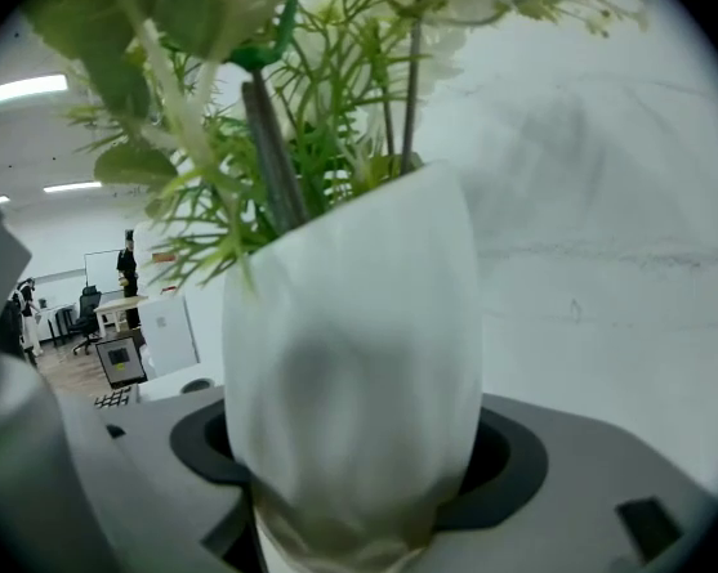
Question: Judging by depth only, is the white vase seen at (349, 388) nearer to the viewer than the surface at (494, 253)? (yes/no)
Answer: Yes

